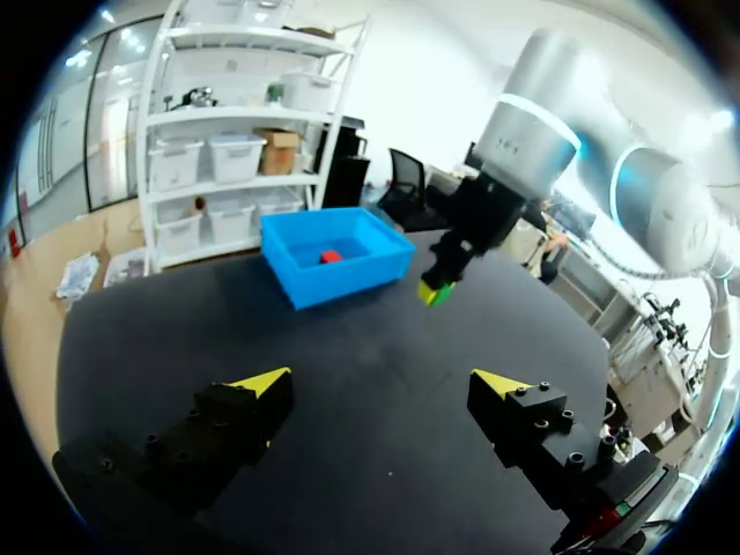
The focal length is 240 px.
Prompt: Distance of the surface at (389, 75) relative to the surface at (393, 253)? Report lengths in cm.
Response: 220.2

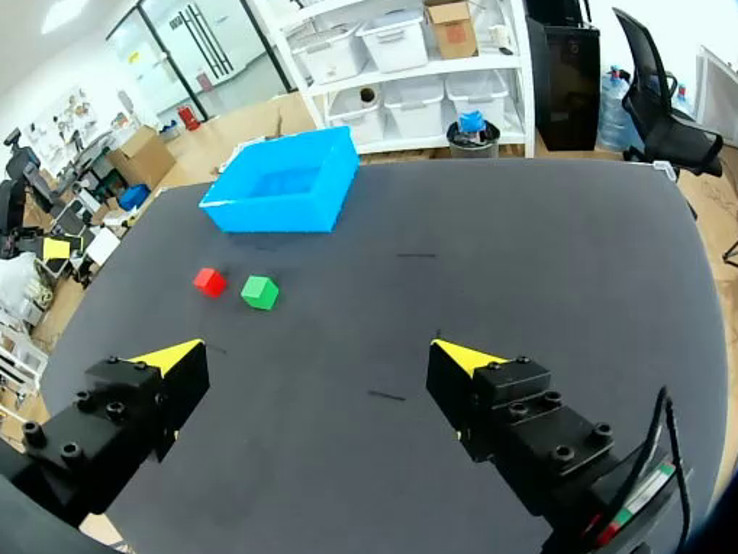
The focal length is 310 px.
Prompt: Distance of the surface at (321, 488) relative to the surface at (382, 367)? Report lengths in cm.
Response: 13.1

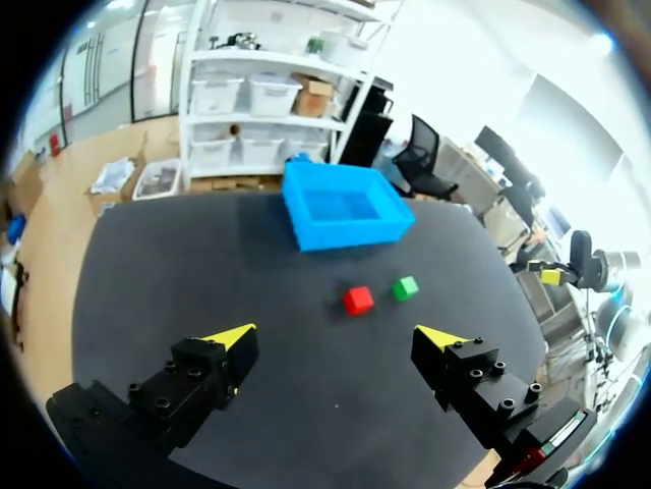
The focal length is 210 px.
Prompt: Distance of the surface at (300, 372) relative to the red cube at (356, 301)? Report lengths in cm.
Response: 12.6

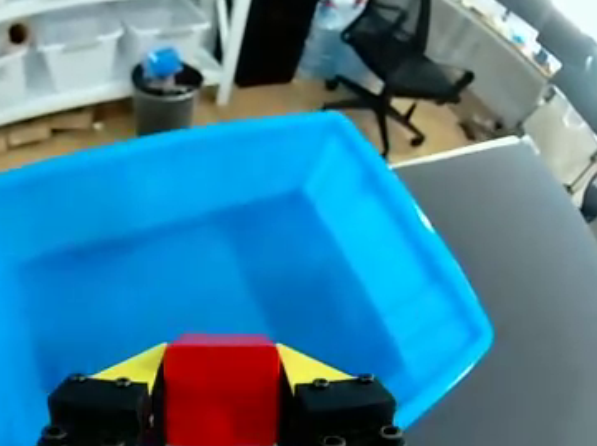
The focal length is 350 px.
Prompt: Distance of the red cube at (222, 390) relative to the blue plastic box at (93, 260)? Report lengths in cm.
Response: 13.4

